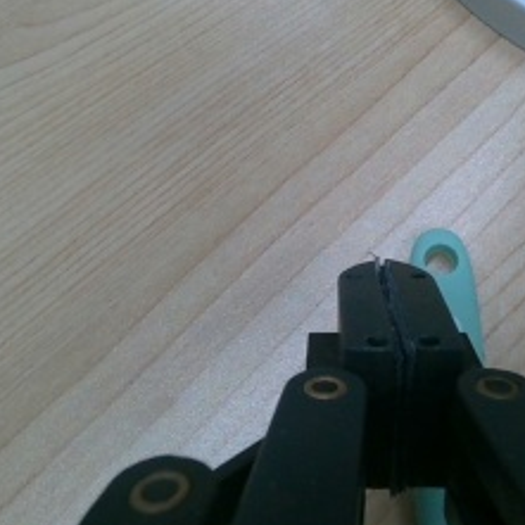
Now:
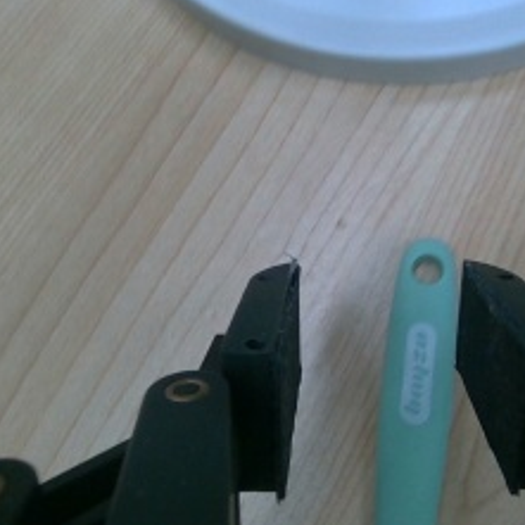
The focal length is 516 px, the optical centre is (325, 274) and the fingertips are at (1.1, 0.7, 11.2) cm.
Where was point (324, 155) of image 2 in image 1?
out of view
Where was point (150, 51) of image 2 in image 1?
[407, 19]
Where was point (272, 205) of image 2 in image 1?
[518, 192]
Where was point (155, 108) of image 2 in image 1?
[403, 71]
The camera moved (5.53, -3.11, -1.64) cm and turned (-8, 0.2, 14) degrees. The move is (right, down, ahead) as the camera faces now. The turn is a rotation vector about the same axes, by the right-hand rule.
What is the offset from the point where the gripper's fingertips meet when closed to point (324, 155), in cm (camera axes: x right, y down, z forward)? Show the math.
In image 1: out of view, so can't triangulate
Depth by eye: about 14.4 cm
Right of the camera = (x - centre x) * depth / focal length = (324 - 325) * 14.4 / 516 = 0.0 cm
Down from the camera = (y - centre y) * depth / focal length = (155 - 274) * 14.4 / 516 = -3.3 cm
From the fingertips = (right, down, depth) - fingertips = (0.0, -3.3, 14.4) - (1.1, 0.7, 11.2) = (-1.1, -4.0, 3.2) cm
Between the fingers? no
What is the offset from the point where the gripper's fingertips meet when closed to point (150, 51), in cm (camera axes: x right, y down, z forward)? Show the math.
In image 1: (407, 19)
Lens distortion: small
Corrected for the turn = (407, 19) rotated by (8, -0.2, -14) degrees = (333, -91)
Disparity in x = 333 - 150 = 183 px
Pixels from centre = 333 - 325 = 8 px
Depth = (focal length * move right - pixels from centre * move ahead) / disparity = (516 * 5.53 - 8 * (-1.64)) / 183 = (2853.48 - (-13.12)) / 183 = 2866.6 / 183 = 15.7 cm
Right of the camera = (x - centre x) * depth / focal length = (150 - 325) * 15.7 / 516 = -5.3 cm
Down from the camera = (y - centre y) * depth / focal length = (51 - 274) * 15.7 / 516 = -6.8 cm
From the fingertips = (right, down, depth) - fingertips = (-5.3, -6.8, 15.7) - (1.1, 0.7, 11.2) = (-6.4, -7.5, 4.5) cm
Between the fingers? no
